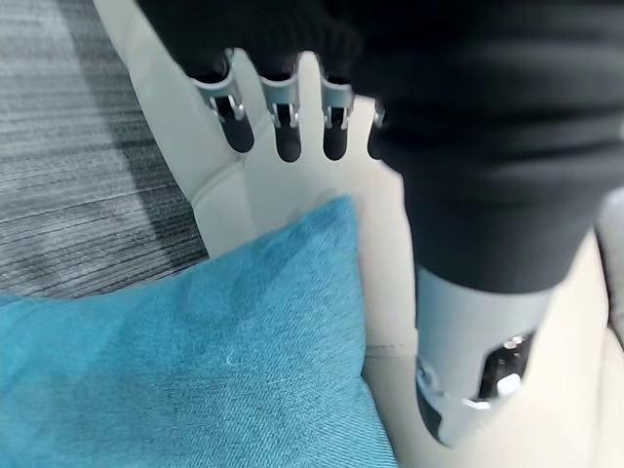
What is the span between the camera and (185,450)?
172 mm

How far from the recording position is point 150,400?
0.190m

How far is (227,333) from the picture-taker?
0.189 m

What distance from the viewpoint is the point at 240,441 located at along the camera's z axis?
166mm

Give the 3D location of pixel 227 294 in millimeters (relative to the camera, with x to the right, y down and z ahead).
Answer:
(-61, 29, 206)

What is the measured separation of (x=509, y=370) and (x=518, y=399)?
6.35 inches

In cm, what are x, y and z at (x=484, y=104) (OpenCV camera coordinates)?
(2.6, -2.3, 4.8)

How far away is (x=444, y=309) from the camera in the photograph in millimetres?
76

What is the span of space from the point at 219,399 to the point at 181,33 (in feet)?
0.565

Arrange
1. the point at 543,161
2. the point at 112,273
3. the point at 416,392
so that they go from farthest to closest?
the point at 112,273 → the point at 416,392 → the point at 543,161

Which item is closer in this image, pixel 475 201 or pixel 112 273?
pixel 475 201

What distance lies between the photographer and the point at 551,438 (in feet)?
0.669

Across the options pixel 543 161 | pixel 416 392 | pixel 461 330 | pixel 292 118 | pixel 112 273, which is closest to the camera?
pixel 543 161

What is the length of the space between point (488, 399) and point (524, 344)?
0.019 m

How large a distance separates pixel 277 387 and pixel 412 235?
13.5 centimetres

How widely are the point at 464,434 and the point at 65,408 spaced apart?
249 mm

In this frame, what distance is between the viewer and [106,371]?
0.208m

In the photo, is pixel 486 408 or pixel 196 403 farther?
pixel 196 403

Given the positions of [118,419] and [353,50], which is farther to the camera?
[118,419]

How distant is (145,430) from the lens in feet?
0.605

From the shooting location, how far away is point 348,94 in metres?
0.149

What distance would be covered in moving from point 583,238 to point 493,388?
0.140 ft

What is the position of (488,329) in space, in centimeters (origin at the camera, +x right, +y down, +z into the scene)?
(4.0, 1.8, 7.1)
